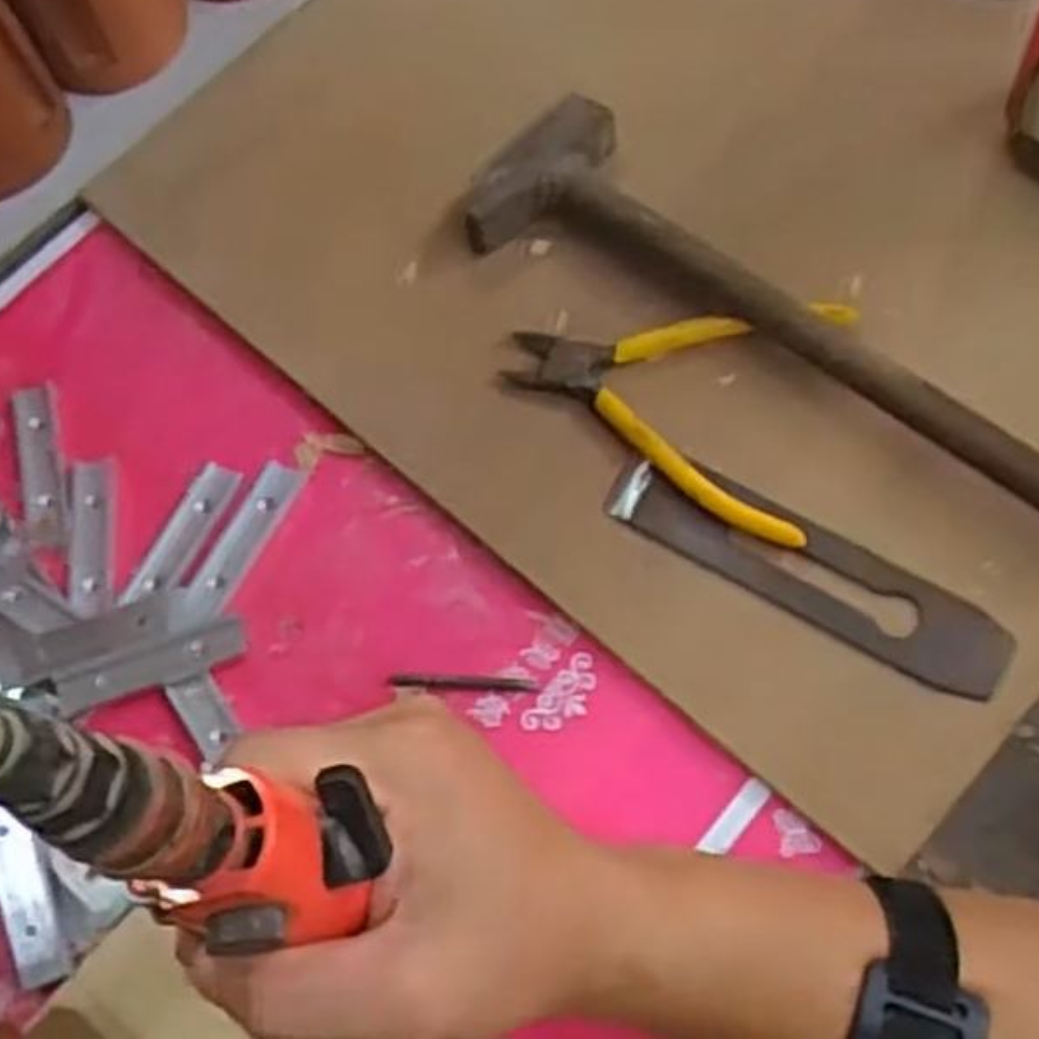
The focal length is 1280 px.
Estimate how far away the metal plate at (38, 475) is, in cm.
56.8
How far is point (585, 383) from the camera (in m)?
0.533
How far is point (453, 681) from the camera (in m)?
0.512
